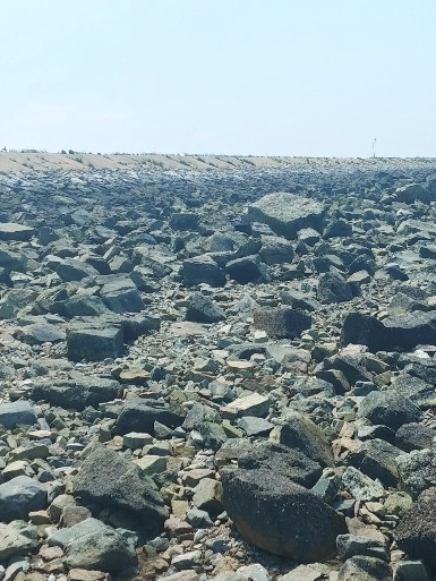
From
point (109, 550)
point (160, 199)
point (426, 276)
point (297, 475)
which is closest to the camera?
point (109, 550)

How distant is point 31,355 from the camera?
9.63m

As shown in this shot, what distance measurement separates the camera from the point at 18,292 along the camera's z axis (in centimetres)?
1249

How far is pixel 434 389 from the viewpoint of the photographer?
8168mm

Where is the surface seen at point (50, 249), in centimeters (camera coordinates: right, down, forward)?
(-374, -91, 1670)

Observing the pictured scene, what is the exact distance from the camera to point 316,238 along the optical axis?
60.8 feet

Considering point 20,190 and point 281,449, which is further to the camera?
point 20,190

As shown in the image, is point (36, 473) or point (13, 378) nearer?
point (36, 473)

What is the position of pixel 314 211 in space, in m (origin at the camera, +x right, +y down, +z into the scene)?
(2.73, -2.24, 20.78)

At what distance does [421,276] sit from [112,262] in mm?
6291

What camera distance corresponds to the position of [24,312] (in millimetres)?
11484

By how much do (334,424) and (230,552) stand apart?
2457 millimetres

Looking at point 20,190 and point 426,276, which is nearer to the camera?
point 426,276

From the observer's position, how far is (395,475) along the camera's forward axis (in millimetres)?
5980

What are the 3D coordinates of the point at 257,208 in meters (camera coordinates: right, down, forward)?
(1.15, -2.35, 21.29)

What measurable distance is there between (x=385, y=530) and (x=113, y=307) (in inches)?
286

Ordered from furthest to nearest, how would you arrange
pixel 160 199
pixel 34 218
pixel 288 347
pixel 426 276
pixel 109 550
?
1. pixel 160 199
2. pixel 34 218
3. pixel 426 276
4. pixel 288 347
5. pixel 109 550

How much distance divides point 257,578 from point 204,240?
1321 centimetres

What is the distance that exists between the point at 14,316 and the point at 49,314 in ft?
1.69

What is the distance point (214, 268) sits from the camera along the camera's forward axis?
1440 centimetres

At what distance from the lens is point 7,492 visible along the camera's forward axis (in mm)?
5513

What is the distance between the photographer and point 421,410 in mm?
7718

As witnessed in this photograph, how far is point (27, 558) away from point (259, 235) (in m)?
14.8
